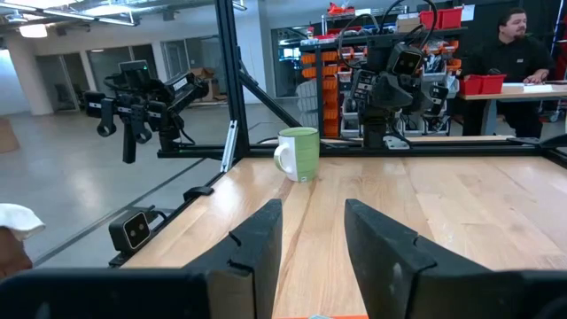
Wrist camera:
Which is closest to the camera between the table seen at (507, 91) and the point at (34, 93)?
table seen at (507, 91)
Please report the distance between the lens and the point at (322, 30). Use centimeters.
329.4
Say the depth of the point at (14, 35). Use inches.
195.3
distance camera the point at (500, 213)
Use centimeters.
43.5
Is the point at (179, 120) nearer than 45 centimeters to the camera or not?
no
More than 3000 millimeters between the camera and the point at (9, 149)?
yes
